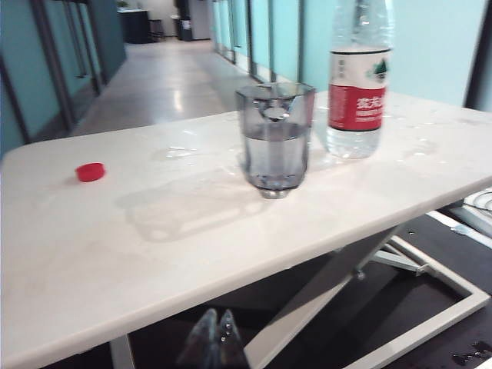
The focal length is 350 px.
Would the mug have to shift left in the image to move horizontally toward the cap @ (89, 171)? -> Yes
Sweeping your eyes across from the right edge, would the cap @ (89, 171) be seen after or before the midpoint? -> After
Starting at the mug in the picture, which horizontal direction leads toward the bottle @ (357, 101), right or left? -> Right
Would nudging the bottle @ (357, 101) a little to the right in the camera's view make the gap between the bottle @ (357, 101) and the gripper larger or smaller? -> Larger
